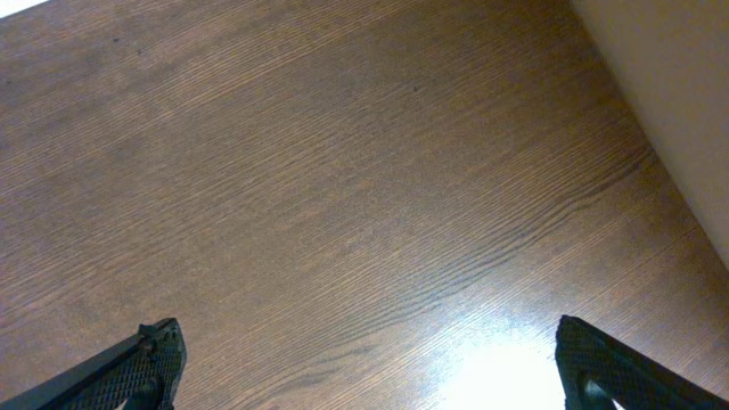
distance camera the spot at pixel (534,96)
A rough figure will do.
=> 392 mm.
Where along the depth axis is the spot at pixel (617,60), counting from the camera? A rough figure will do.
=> 394 mm.
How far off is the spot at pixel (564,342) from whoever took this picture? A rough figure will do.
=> 87 mm.
